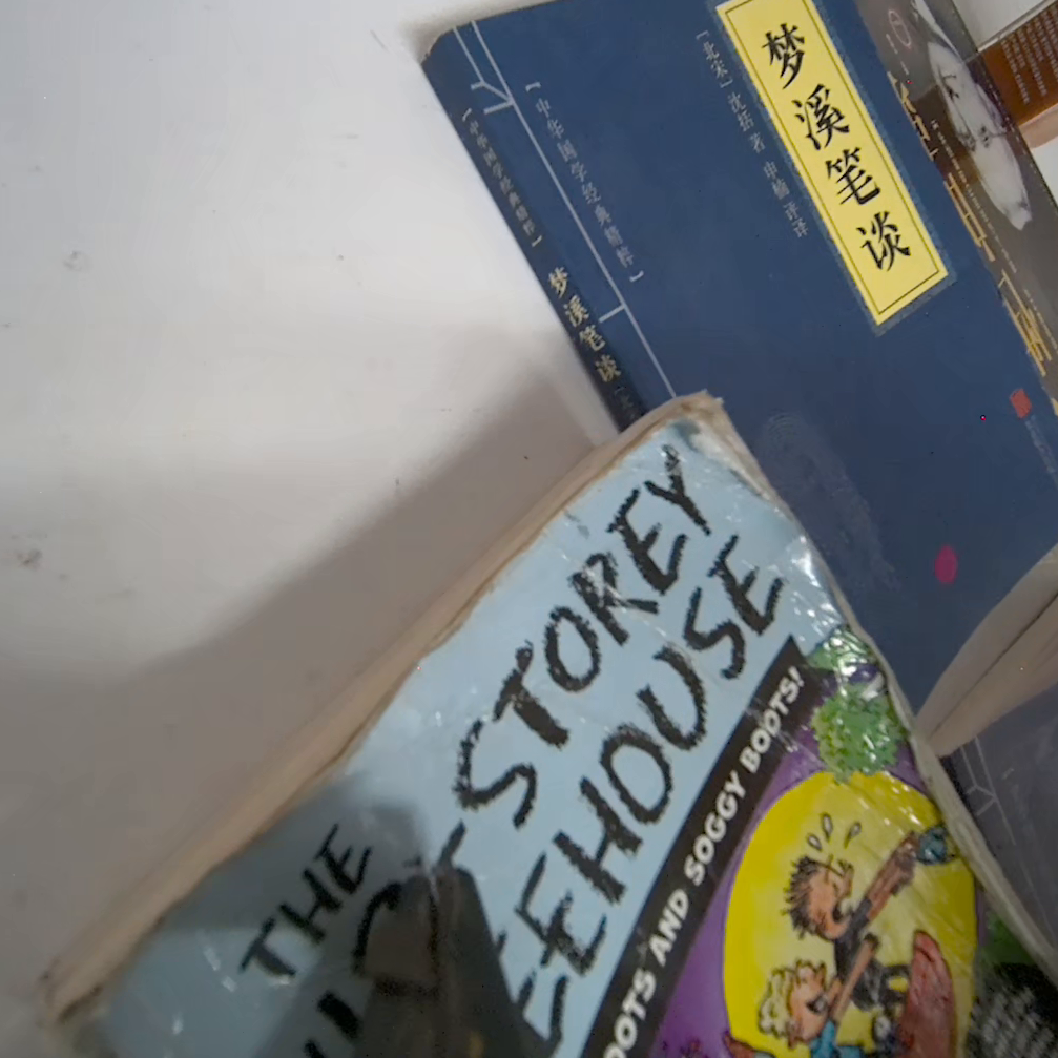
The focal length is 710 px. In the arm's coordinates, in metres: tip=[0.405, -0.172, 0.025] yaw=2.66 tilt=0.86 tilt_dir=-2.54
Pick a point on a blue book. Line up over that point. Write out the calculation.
Blue book: pixel (686, 129)
Spot straight below the gripper: (361, 874)
Gap right in the image ≈ 0.079 m
Gap up in the image ≈ 0.157 m
Image right, in the arm's axes = (cos(yaw), sin(yaw)) = (cos(2.66), sin(2.66)) = (-0.886, 0.463)
Image up, in the arm's axes = (-sin(yaw), cos(yaw)) = (-0.463, -0.886)
Move = gap right · image right + gap up · image up = 0.079 · (-0.886, 0.463) + 0.157 · (-0.463, -0.886) = (-0.143, -0.103) m
New position = tip + move = (0.405, -0.172) + (-0.143, -0.103) = (0.262, -0.275) m
Length of the move = √((-0.143)² + (-0.103)²) = 0.176 m
Lined up to begin with (within 0.02 m)? 0.176 ≥ 0.02, so no
